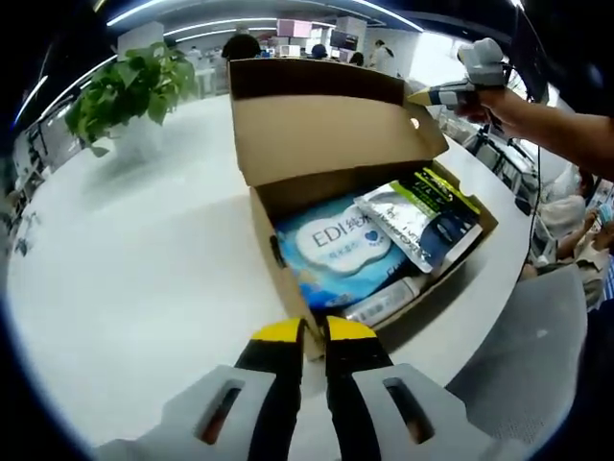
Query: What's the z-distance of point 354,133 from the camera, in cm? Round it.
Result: 24cm
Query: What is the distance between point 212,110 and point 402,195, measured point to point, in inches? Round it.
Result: 28in
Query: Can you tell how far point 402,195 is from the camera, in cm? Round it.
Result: 24cm
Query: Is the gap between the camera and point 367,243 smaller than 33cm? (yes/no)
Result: yes
